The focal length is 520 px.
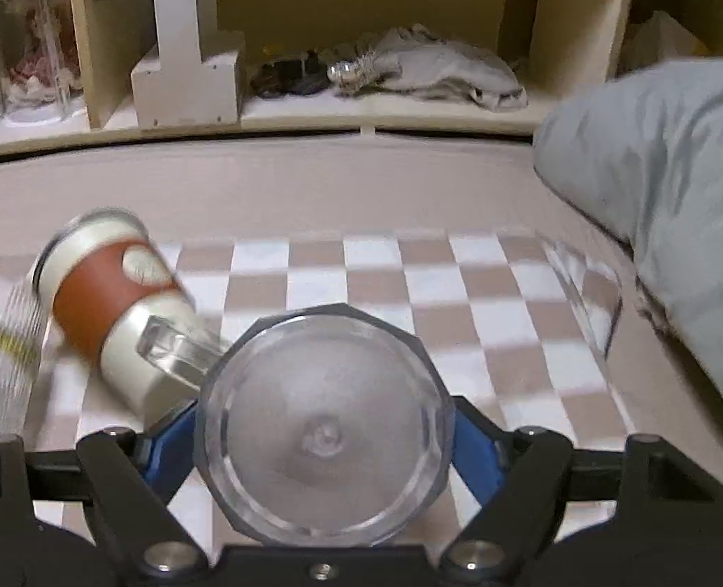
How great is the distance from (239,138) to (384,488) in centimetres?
58.2

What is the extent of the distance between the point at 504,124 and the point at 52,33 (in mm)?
625

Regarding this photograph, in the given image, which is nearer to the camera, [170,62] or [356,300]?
[356,300]

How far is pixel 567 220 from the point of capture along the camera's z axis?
0.555m

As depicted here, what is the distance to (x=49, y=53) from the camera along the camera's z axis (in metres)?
0.551

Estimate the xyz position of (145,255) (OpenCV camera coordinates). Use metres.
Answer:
(-0.117, -0.020, 0.267)

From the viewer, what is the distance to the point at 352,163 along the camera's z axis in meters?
0.579

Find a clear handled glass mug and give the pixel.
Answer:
(328, 422)

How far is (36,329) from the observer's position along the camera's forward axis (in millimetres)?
255

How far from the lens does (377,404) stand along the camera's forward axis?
12.6 cm

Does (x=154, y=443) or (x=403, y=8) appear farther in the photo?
(x=403, y=8)

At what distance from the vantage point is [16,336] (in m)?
0.235

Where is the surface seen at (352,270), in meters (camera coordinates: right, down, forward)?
(-0.006, -0.016, 0.357)

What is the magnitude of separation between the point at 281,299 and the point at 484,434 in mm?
237

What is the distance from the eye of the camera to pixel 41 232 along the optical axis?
17.35 inches

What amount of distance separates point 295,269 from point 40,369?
184 millimetres

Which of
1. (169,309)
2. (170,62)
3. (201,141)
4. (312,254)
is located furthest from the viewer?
(201,141)

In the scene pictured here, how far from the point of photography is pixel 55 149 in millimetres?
584
